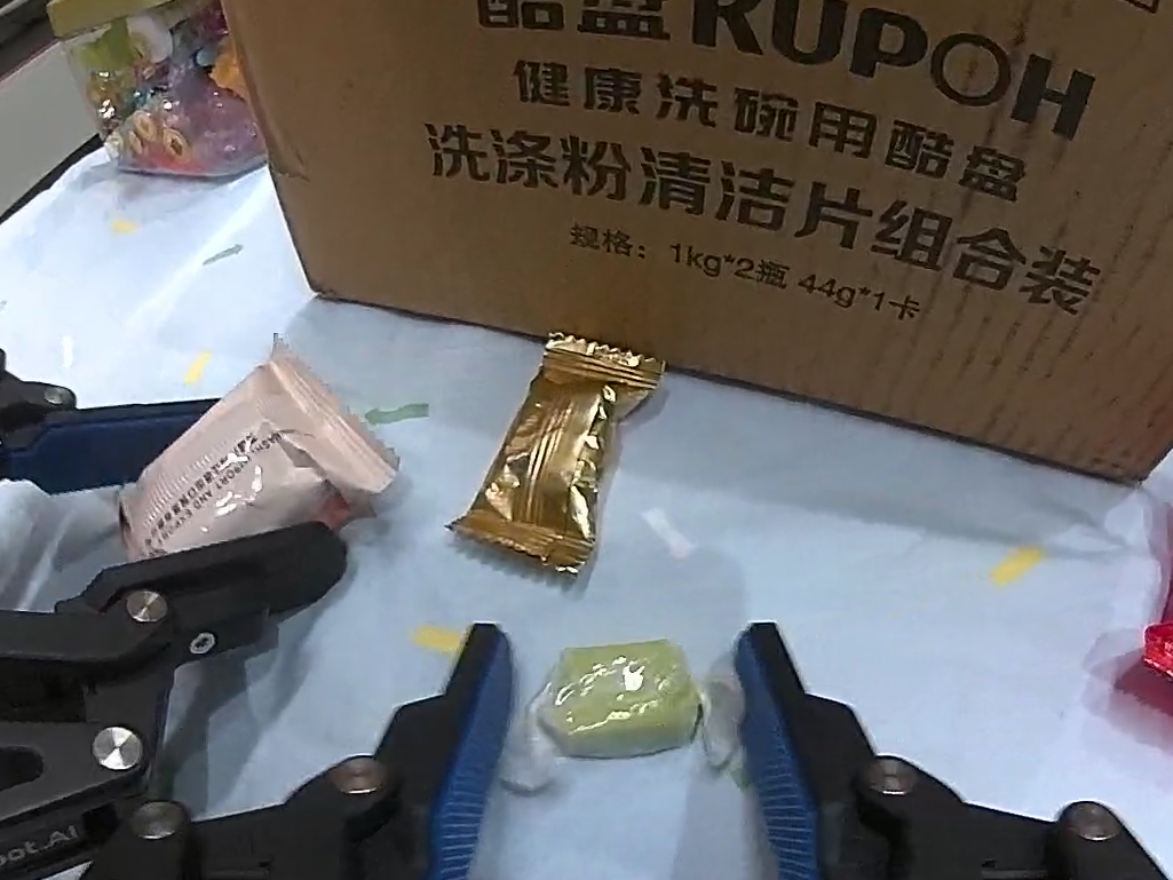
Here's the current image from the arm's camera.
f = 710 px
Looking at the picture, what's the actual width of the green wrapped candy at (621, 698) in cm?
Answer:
2.9
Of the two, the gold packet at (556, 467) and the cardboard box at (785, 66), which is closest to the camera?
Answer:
cardboard box
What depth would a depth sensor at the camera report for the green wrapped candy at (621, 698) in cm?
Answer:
11.5
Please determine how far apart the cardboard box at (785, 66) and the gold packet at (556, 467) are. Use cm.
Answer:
8.9
